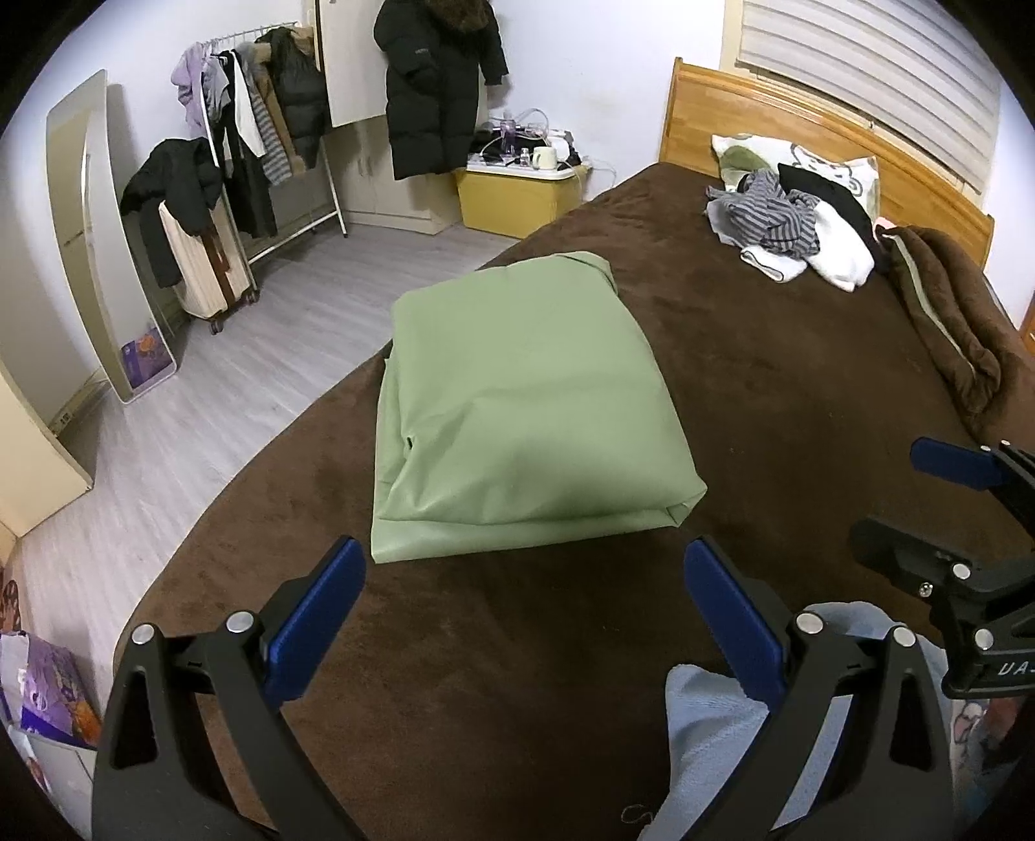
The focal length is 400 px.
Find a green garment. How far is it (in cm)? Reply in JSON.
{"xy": [530, 424], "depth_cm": 29.0}
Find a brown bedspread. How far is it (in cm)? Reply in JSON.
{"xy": [486, 696], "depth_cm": 22.3}
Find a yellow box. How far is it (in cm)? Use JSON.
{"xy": [512, 206], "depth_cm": 147.5}
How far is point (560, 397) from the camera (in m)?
0.316
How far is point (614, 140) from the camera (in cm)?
135.1
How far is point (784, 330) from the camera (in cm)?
53.5
